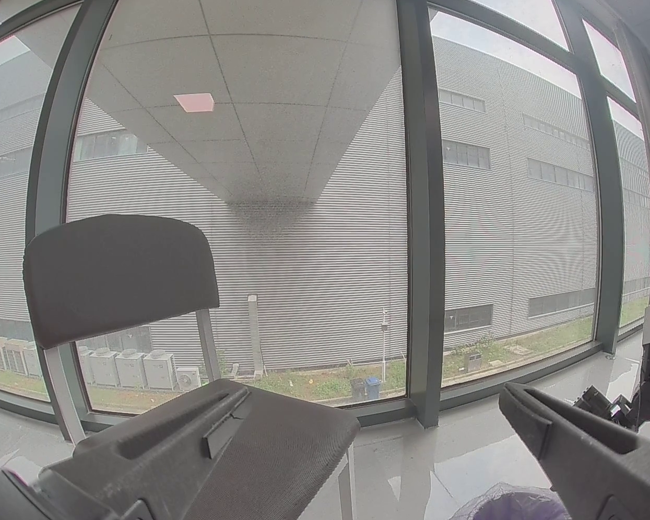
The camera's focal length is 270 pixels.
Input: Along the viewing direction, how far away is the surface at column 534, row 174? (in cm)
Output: 105.2 cm
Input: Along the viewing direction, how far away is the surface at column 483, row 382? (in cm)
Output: 108.1 cm
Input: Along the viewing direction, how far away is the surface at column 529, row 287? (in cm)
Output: 108.9 cm
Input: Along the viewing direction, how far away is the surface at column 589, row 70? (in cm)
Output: 96.6 cm
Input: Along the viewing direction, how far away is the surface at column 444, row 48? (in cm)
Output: 96.7 cm
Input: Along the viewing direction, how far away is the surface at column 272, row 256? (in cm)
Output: 96.1 cm
